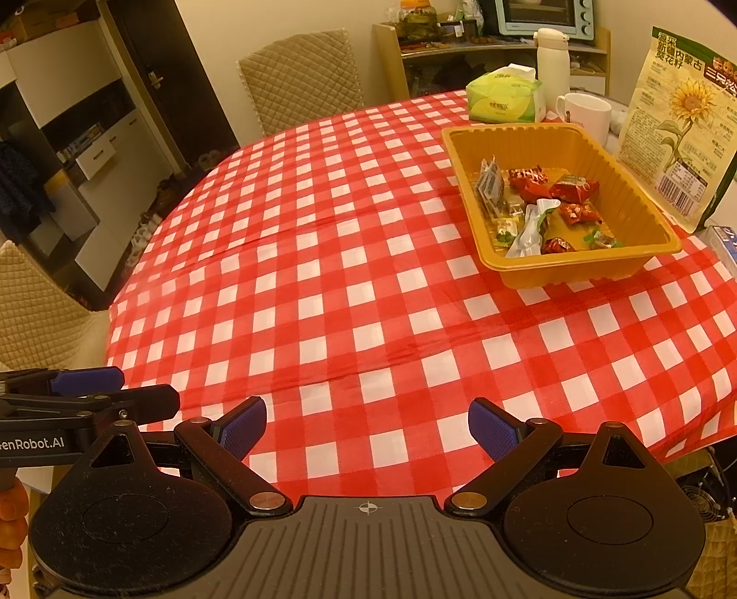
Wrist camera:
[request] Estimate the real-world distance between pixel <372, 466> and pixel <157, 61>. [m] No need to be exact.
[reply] roughly 3.53 metres
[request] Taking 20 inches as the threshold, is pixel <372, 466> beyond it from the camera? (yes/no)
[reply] no
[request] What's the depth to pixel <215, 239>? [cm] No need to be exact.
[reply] roughly 50 centimetres
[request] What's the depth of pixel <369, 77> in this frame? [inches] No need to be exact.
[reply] roughly 49 inches
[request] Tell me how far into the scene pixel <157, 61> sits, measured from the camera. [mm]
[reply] roughly 1985 millimetres
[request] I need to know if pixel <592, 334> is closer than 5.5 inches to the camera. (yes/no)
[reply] no
